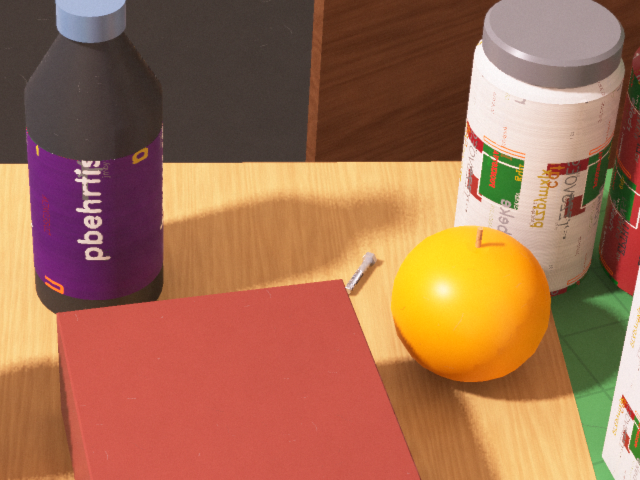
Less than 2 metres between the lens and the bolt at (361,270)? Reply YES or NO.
YES.
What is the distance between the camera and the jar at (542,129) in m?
0.840 metres.
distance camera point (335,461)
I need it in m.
0.736 metres.
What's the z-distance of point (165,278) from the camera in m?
0.910 metres.
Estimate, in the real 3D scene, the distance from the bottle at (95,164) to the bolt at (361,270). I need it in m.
0.157 metres.
